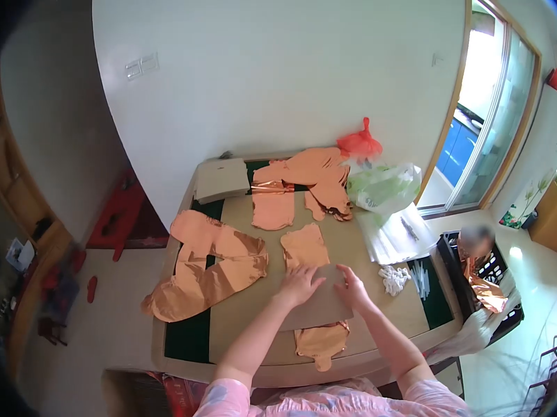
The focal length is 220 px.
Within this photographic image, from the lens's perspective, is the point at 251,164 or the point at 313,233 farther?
the point at 251,164

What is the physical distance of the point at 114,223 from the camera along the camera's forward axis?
1.837 meters

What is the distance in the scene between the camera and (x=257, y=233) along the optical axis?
2.247 ft

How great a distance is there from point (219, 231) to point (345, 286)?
43.9 centimetres

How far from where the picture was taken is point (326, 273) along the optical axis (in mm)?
540

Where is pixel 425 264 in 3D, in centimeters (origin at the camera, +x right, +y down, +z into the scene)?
(48.5, 18.8, 56.9)

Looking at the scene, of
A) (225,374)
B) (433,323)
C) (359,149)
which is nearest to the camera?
(225,374)

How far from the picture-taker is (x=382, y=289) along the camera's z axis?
0.531m

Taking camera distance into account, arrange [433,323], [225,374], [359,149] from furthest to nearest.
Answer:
[359,149], [433,323], [225,374]

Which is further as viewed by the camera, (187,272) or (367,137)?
(367,137)

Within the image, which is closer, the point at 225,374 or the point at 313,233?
the point at 225,374

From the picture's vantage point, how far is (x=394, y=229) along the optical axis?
2.157ft

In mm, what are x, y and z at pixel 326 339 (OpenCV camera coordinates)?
(115, 326, 450)

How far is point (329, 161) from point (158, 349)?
98.5 cm

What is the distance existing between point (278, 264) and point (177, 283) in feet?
1.034

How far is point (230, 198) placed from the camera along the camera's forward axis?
81.5 cm

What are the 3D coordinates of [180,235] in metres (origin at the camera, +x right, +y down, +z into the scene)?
(-0.347, 0.094, 0.698)

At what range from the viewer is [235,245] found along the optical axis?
2.143 feet

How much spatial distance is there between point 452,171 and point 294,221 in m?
2.968

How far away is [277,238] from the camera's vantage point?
2.189 ft

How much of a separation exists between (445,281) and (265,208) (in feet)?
2.259

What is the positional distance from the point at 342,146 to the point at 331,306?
29.70 inches

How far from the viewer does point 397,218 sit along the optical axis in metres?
0.692
